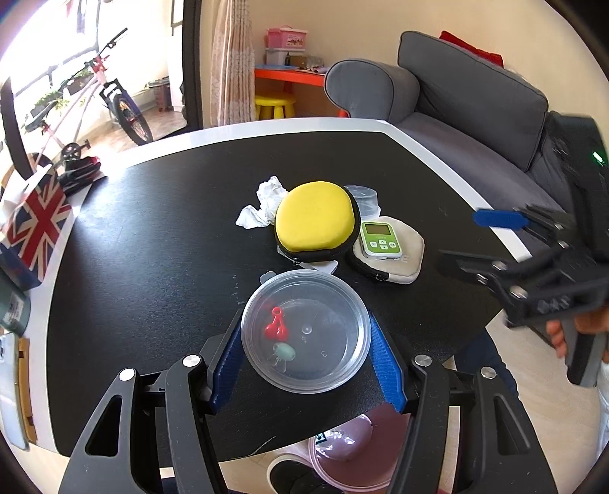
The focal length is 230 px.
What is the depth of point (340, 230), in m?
0.18
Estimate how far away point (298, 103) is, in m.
1.38
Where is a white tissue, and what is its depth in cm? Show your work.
Position in the image: (271, 192)
Edges: (249, 228), (280, 184)
Apparent size = sqrt((280 - 249)**2 + (228 - 184)**2) = 54 px
Physical size ~ 5.4 cm
Distance from the camera = focal length * physical size / apparent size = 230 * 5.4 / 54 = 23.0 cm
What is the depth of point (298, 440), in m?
0.12
